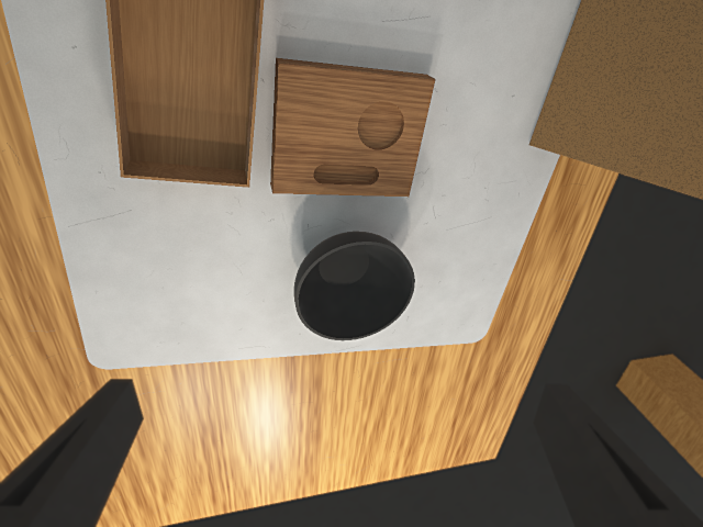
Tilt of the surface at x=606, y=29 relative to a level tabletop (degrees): 52°
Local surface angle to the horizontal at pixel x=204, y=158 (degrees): 0°
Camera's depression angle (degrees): 53°
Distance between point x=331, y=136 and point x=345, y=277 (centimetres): 12 cm
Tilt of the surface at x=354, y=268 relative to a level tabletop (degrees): 0°
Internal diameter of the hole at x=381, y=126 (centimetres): 3 cm
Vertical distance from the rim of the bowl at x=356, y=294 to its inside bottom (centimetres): 4 cm
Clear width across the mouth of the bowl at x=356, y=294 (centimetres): 9 cm
